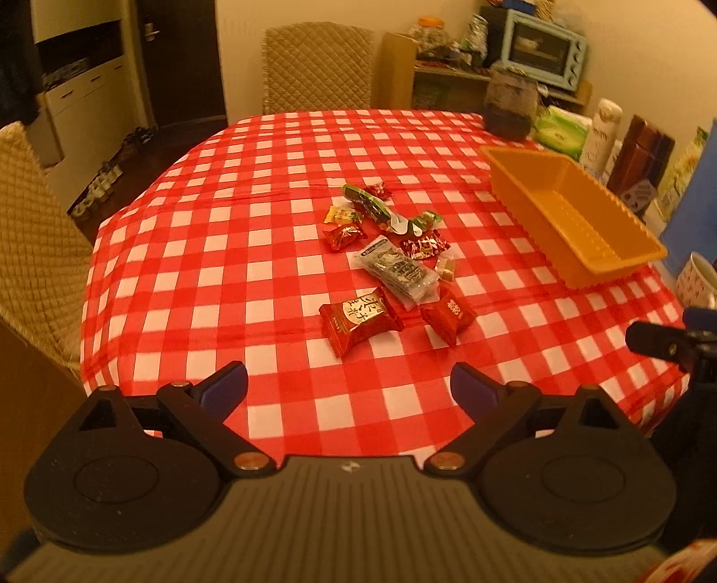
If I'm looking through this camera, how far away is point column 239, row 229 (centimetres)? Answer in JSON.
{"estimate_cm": 39.7}

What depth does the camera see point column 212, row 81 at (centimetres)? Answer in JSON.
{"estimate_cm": 242.0}

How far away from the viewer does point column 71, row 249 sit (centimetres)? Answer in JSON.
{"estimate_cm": 72.1}

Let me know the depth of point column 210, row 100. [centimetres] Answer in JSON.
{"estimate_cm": 255.1}

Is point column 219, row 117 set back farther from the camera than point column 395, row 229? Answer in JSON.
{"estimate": true}

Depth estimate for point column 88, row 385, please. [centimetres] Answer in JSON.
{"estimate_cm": 30.1}

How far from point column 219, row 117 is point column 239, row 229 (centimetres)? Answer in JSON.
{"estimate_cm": 292.0}

